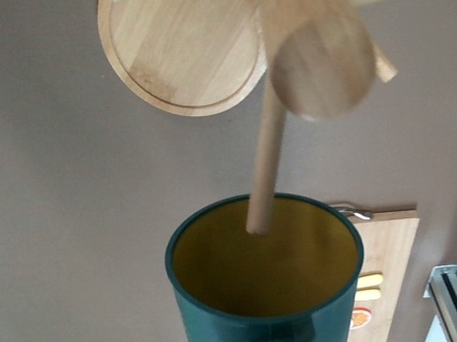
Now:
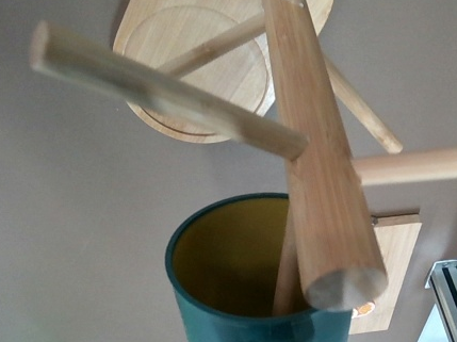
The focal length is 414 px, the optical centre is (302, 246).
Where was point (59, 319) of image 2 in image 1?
[35, 323]
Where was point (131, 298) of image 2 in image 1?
[113, 301]
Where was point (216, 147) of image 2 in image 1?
[205, 124]
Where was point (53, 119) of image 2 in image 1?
[35, 85]
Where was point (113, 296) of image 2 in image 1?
[94, 297]
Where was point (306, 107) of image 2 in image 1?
out of view
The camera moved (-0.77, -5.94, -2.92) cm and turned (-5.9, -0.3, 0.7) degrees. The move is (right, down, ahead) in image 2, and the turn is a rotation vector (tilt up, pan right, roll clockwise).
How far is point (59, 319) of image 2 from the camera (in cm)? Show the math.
In image 1: (35, 323)
Lens distortion: small
With the camera's turn undone = (35, 323) rotated by (5.9, 0.3, -0.7) degrees = (42, 283)
Disparity in y = 283 - 319 = -36 px
Pixels from centre = 283 - 246 = 37 px
Depth = (focal length · move down - pixels from centre · move ahead) / disparity = (414 · (-5.94) - 37 · (-2.92)) / (-36) = (-2459.16 - (-108.04)) / (-36) = -2351.12 / (-36) = 65.3 cm
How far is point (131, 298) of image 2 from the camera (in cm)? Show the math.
In image 1: (113, 301)
Lens distortion: small
With the camera's turn undone = (113, 301) rotated by (5.9, 0.3, -0.7) degrees = (118, 260)
Disparity in y = 260 - 298 = -38 px
Pixels from centre = 260 - 246 = 14 px
Depth = (focal length · move down - pixels from centre · move ahead) / disparity = (414 · (-5.94) - 14 · (-2.92)) / (-38) = (-2459.16 - (-40.88)) / (-38) = -2418.28 / (-38) = 63.6 cm
